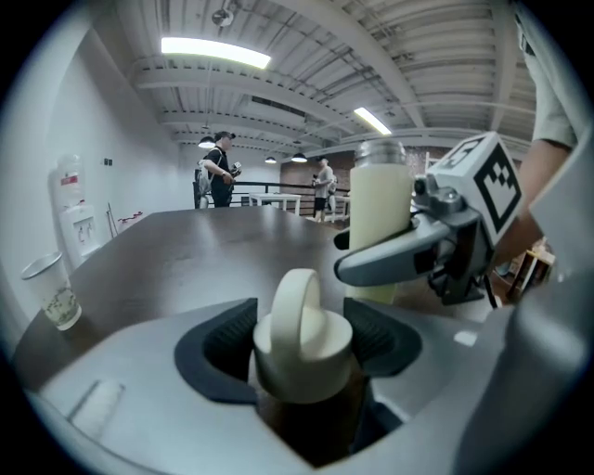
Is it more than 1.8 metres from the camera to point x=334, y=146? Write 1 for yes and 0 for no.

1

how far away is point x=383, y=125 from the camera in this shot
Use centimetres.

Roughly 209.4 centimetres.

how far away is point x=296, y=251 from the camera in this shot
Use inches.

I'd estimate 12.6 inches.

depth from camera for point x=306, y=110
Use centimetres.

Point x=306, y=110 sits about 245.7 centimetres away.

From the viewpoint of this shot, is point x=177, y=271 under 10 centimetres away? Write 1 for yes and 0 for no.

0

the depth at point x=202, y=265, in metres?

0.236 metres.

